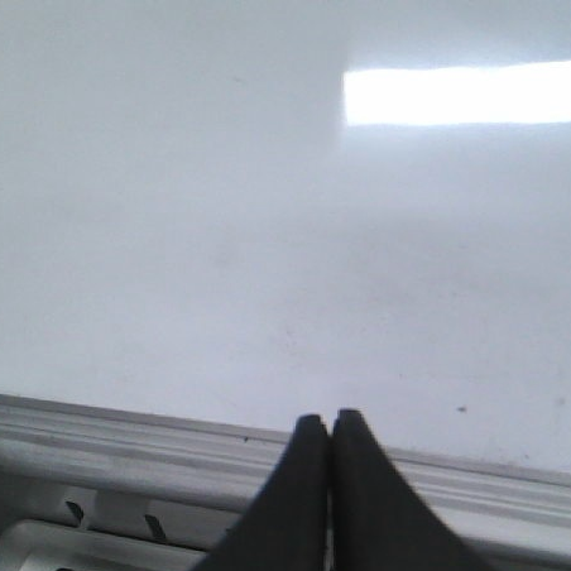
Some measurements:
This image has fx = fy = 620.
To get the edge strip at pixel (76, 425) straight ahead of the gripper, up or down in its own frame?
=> Down.
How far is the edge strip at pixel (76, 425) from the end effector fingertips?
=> 10.6 cm.
